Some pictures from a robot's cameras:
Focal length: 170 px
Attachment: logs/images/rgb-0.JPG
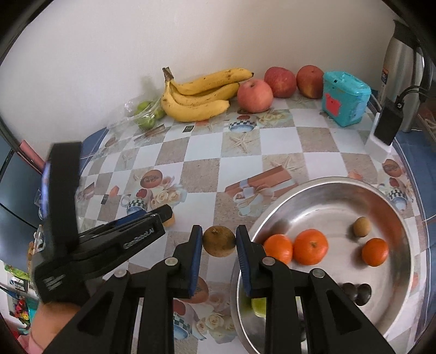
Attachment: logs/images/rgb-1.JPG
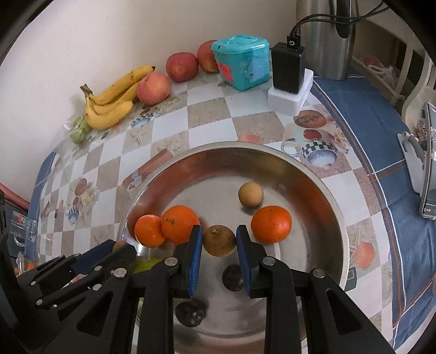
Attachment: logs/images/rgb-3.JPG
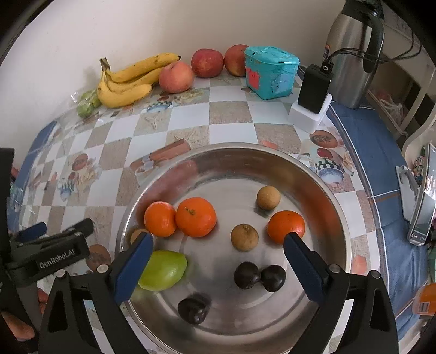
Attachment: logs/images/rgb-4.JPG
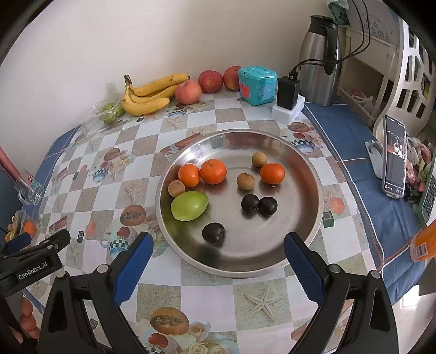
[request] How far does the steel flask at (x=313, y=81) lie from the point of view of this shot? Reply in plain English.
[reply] The steel flask at (x=313, y=81) has a depth from the camera of 33.9 cm.
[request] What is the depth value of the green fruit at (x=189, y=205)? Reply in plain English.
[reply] Along the camera's viewing axis, the green fruit at (x=189, y=205) is 21.5 cm out.
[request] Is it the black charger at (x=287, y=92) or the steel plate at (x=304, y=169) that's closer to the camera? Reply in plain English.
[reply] Measured from the camera, the closer of the black charger at (x=287, y=92) and the steel plate at (x=304, y=169) is the steel plate.
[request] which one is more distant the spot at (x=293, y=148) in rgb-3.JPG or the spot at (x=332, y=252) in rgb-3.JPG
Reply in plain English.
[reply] Between the spot at (x=293, y=148) in rgb-3.JPG and the spot at (x=332, y=252) in rgb-3.JPG, the greater distance from the camera belongs to the spot at (x=293, y=148) in rgb-3.JPG.
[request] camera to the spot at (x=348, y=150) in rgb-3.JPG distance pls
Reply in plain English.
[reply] Measured from the camera, the spot at (x=348, y=150) in rgb-3.JPG is 20.3 cm away.
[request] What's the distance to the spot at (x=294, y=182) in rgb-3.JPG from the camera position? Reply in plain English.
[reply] Measured from the camera, the spot at (x=294, y=182) in rgb-3.JPG is 17.1 cm away.
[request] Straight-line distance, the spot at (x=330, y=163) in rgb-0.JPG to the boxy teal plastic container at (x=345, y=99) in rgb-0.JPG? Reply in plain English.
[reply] The straight-line distance between the spot at (x=330, y=163) in rgb-0.JPG and the boxy teal plastic container at (x=345, y=99) in rgb-0.JPG is 12.0 cm.
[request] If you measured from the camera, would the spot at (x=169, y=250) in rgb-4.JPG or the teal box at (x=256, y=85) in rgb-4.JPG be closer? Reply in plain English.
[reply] For the spot at (x=169, y=250) in rgb-4.JPG versus the teal box at (x=256, y=85) in rgb-4.JPG, closer to the camera is the spot at (x=169, y=250) in rgb-4.JPG.
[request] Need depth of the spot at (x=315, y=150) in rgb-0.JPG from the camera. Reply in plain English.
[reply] Seen from the camera, the spot at (x=315, y=150) in rgb-0.JPG lies at a depth of 22.5 cm.
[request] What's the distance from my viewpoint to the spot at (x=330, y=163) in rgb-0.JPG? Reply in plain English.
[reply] The spot at (x=330, y=163) in rgb-0.JPG lies at roughly 20.7 cm from the camera.
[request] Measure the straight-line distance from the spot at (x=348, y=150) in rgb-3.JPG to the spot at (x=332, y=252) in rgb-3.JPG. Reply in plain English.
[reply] The straight-line distance between the spot at (x=348, y=150) in rgb-3.JPG and the spot at (x=332, y=252) in rgb-3.JPG is 17.2 cm.
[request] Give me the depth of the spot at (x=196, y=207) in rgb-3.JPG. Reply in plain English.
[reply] The distance between the lens and the spot at (x=196, y=207) in rgb-3.JPG is 15.3 cm.
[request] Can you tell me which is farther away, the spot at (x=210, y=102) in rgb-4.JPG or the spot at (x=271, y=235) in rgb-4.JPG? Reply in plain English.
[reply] Between the spot at (x=210, y=102) in rgb-4.JPG and the spot at (x=271, y=235) in rgb-4.JPG, the one lying at greater depth is the spot at (x=210, y=102) in rgb-4.JPG.
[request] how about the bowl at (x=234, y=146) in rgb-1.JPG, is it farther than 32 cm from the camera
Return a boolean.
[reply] false
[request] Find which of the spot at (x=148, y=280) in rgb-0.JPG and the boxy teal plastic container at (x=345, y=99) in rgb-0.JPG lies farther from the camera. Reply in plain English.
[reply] Out of the spot at (x=148, y=280) in rgb-0.JPG and the boxy teal plastic container at (x=345, y=99) in rgb-0.JPG, the one further from the camera is the boxy teal plastic container at (x=345, y=99) in rgb-0.JPG.
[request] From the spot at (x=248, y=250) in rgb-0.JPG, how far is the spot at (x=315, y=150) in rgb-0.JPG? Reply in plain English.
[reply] The Euclidean distance from the spot at (x=248, y=250) in rgb-0.JPG to the spot at (x=315, y=150) in rgb-0.JPG measures 21.5 cm.
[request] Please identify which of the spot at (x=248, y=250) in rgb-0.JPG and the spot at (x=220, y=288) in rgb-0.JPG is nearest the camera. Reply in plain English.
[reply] Checking the spot at (x=248, y=250) in rgb-0.JPG against the spot at (x=220, y=288) in rgb-0.JPG, the one with less depth is the spot at (x=248, y=250) in rgb-0.JPG.
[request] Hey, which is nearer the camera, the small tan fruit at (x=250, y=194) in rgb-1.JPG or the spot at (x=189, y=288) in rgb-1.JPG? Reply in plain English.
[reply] Of the small tan fruit at (x=250, y=194) in rgb-1.JPG and the spot at (x=189, y=288) in rgb-1.JPG, the lower depth value goes to the spot at (x=189, y=288) in rgb-1.JPG.
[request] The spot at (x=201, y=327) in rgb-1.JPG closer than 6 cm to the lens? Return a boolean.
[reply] false
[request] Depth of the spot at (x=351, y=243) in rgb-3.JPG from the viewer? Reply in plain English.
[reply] The camera is separated from the spot at (x=351, y=243) in rgb-3.JPG by 14.5 cm.
